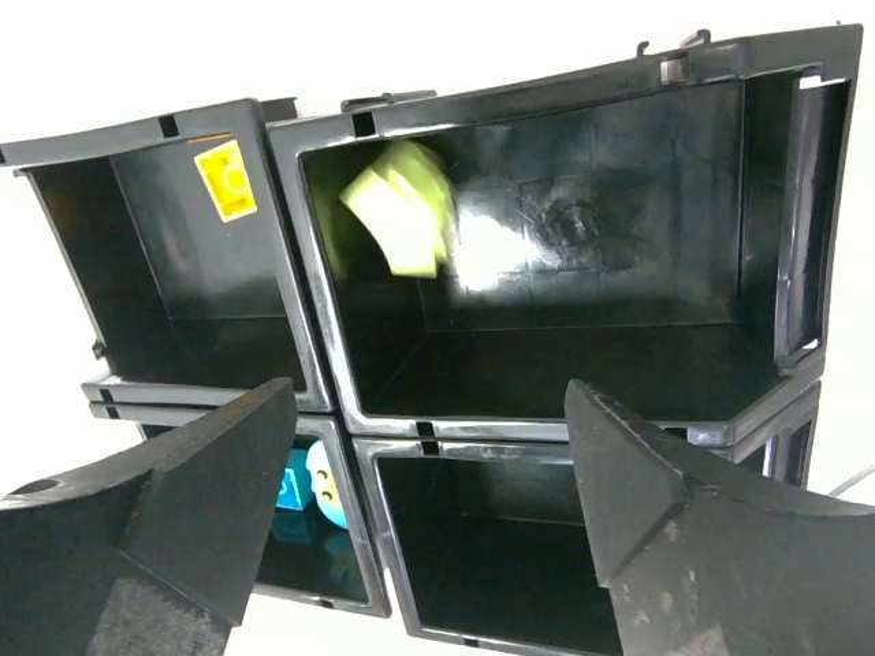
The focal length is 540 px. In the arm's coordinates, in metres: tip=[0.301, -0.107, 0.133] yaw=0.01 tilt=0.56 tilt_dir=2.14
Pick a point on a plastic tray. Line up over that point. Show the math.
Plastic tray: pixel (648, 198)
Spot straight below the gripper: (517, 271)
Offset right in the picture ≈ 0.053 m
Offset up in the picture ≈ 0.036 m
Picture right, in the arm's axes = (cos(yaw), sin(yaw)) = (cos(0.01), sin(0.01)) = (1.000, 0.010)
Picture up, in the arm's axes = (-sin(yaw), cos(yaw)) = (-0.010, 1.000)
Move = offset right × picture right + offset up × picture up = 0.053 × (1.000, 0.010) + 0.036 × (-0.010, 1.000) = (0.053, 0.037) m
Target = tip + move = (0.301, -0.107) + (0.053, 0.037) = (0.354, -0.070) m
Length of the move = √(0.053² + 0.037²) = 0.065 m
Lined up before moving (within 0.02 m)? 0.065 ≥ 0.02, so no
